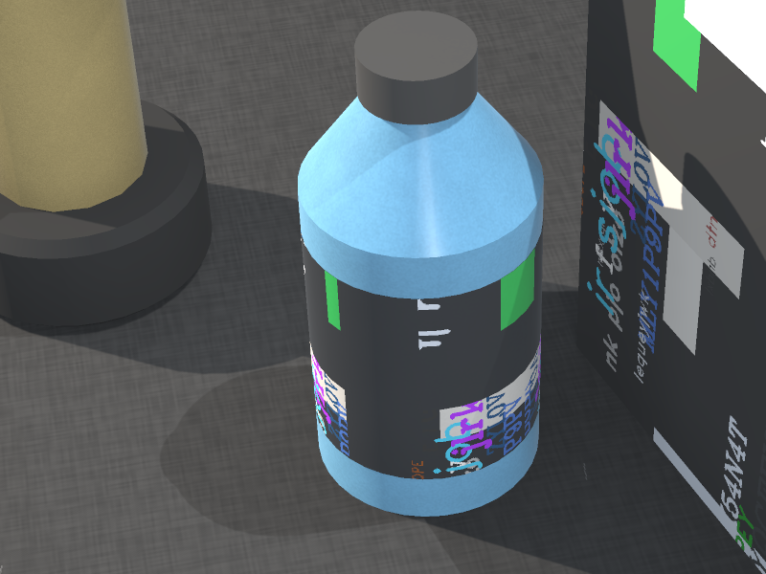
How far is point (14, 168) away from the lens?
0.601 m

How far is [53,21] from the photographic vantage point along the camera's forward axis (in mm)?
564

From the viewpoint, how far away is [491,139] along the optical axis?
0.501m

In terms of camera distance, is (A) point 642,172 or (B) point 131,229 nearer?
(A) point 642,172

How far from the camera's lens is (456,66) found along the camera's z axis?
1.588 feet

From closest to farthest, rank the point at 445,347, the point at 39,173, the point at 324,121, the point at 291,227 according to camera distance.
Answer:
the point at 445,347 → the point at 39,173 → the point at 291,227 → the point at 324,121

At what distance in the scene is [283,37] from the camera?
735 millimetres

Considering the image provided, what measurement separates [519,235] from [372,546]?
101 mm

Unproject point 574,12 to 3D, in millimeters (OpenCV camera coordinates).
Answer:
(70, -100, 740)

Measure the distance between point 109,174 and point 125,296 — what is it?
3.7 cm

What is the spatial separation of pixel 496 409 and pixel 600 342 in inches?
2.43

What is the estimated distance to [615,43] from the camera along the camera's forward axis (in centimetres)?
51.8

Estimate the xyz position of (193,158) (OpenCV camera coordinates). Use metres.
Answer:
(-0.059, -0.040, 0.627)

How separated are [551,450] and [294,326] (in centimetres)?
9.3

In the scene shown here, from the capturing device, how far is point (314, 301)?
1.734 feet

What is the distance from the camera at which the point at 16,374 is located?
23.87 inches

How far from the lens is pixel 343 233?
50.1 centimetres

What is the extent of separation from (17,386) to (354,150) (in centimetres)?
15.8

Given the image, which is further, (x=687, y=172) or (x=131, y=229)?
(x=131, y=229)

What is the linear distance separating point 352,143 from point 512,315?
0.206 feet

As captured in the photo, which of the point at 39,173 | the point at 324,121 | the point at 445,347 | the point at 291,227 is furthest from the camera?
the point at 324,121

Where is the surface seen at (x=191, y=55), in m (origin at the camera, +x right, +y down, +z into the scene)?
(-0.069, -0.083, 0.728)
